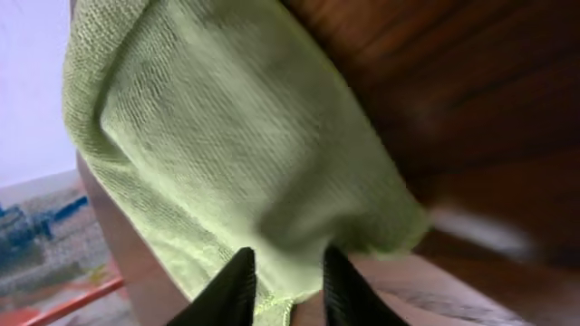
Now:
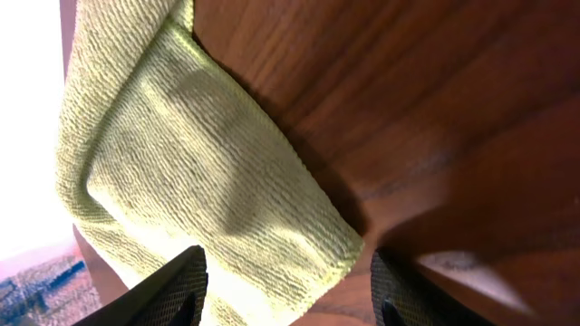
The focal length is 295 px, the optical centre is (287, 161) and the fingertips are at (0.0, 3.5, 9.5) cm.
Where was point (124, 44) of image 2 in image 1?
out of view
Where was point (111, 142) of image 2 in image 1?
[128, 72]
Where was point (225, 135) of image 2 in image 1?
[274, 76]
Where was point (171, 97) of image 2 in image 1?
[205, 22]
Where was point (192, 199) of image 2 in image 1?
[227, 149]
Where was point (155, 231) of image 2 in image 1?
[174, 179]
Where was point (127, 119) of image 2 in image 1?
[148, 47]
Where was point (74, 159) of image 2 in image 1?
[89, 88]
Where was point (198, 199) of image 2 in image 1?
[234, 150]
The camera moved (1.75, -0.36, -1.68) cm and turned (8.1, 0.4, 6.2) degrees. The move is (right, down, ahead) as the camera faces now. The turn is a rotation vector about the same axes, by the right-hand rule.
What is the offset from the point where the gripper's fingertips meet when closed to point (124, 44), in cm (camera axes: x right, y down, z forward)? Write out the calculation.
Match in image 1: out of view, so can't triangulate
Depth ≈ 11.7 cm
Right of the camera = (x − centre x) × depth ÷ focal length = (124 − 287) × 11.7 ÷ 295 = -6.5 cm
Down from the camera = (y − centre y) × depth ÷ focal length = (44 − 161) × 11.7 ÷ 295 = -4.6 cm
Offset = (right, down, depth) − fingertips = (-6.5, -4.6, 11.7) − (0.0, 3.5, 9.5) = (-6.5, -8.1, 2.2) cm
Between the fingers? no
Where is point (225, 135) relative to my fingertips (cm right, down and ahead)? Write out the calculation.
Match in image 1: (274, 76)
Lens distortion: small
Corrected for the turn = (274, 76) rotated by (-8.1, -0.4, -6.2) degrees = (266, 122)
Disparity in x = 266 − 225 = 41 px
Pixels from centre = 266 − 287 = -21 px
Depth = (focal length × move right − pixels from centre × move ahead) ÷ disparity = (295 × 1.75 − (-21) × (-1.68)) ÷ 41 = (516.25 − 35.28) ÷ 41 = 480.97 ÷ 41 = 11.7 cm
Right of the camera = (x − centre x) × depth ÷ focal length = (225 − 287) × 11.7 ÷ 295 = -2.5 cm
Down from the camera = (y − centre y) × depth ÷ focal length = (135 − 161) × 11.7 ÷ 295 = -1.0 cm
Offset = (right, down, depth) − fingertips = (-2.5, -1.0, 11.7) − (0.0, 3.5, 9.5) = (-2.5, -4.5, 2.2) cm
Between the fingers? no
